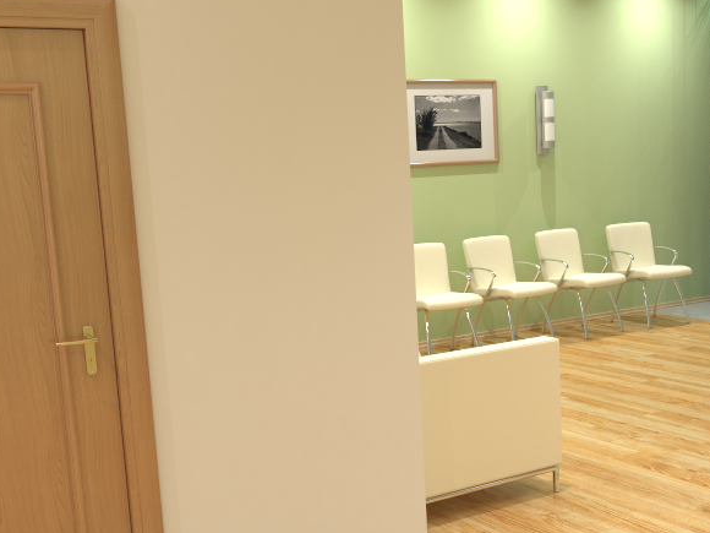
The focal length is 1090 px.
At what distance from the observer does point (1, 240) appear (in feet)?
10.9

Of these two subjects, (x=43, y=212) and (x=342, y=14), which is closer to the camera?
(x=43, y=212)

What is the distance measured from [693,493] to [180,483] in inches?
99.0

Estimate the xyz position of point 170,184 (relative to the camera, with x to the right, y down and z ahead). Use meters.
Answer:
(-0.58, -0.26, 3.55)

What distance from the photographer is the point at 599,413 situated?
646cm

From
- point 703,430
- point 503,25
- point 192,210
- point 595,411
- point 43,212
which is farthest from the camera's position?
point 503,25

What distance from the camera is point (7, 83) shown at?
329cm

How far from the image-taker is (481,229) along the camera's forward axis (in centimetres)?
922

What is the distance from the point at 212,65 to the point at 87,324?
914 mm

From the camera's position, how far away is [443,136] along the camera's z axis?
29.4 feet

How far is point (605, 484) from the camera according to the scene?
5100 millimetres

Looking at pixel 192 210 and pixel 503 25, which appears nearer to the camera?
pixel 192 210

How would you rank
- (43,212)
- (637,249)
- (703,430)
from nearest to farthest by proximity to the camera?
(43,212) → (703,430) → (637,249)

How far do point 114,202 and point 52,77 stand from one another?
1.32 feet

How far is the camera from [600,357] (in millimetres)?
8172

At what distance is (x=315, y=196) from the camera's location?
12.5ft

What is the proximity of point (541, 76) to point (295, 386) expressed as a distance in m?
6.26

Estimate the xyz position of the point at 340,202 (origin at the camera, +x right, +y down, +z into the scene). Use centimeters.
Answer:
(-5, -22, 385)

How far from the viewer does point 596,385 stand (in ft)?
23.7

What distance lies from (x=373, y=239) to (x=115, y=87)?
104 centimetres

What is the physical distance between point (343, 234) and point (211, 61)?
0.74 metres

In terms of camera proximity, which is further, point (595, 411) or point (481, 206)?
point (481, 206)

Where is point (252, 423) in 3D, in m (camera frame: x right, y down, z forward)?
(-0.35, 0.54, 3.74)
